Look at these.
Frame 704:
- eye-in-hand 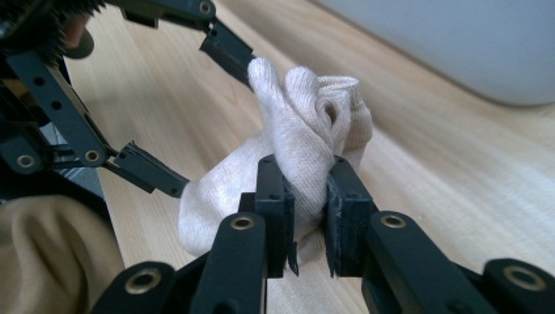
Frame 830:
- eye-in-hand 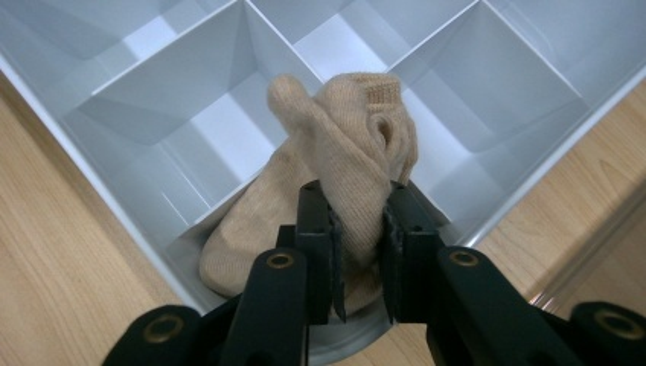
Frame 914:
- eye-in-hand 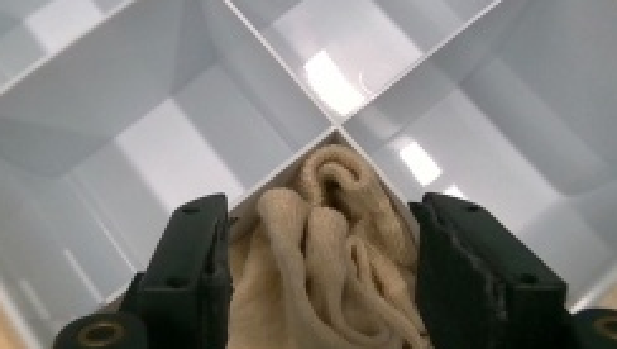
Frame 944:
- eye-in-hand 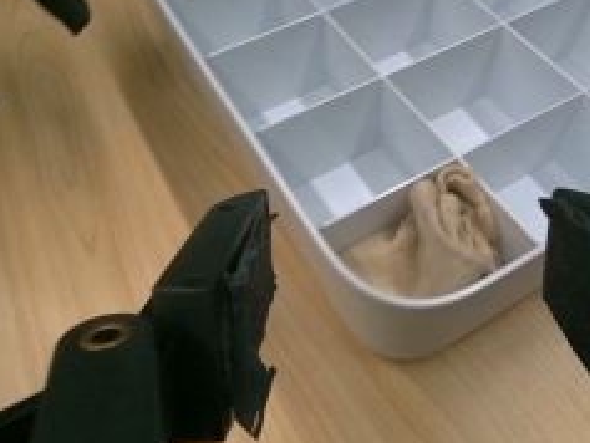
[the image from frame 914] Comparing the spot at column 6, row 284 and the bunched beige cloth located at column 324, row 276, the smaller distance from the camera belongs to the spot at column 6, row 284.
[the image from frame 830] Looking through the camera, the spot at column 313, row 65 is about 0.187 m away.
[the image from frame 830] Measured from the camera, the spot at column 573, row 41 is 0.187 m away.
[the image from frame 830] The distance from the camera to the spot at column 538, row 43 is 0.198 m.
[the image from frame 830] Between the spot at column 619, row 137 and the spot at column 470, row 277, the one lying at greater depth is the spot at column 619, row 137.
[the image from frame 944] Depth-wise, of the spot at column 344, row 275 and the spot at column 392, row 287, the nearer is the spot at column 344, row 275.
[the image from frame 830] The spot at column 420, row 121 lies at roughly 0.185 m from the camera.
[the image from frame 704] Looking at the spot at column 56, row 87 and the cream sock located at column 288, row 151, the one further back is the spot at column 56, row 87.
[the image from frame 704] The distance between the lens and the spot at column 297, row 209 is 0.087 m.
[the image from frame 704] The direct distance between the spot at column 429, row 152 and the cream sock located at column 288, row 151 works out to 0.093 m.
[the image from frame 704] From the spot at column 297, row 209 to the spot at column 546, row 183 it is 0.115 m.
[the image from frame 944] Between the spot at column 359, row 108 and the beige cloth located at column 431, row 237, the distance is 0.092 m.
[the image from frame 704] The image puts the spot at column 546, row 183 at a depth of 0.121 m.
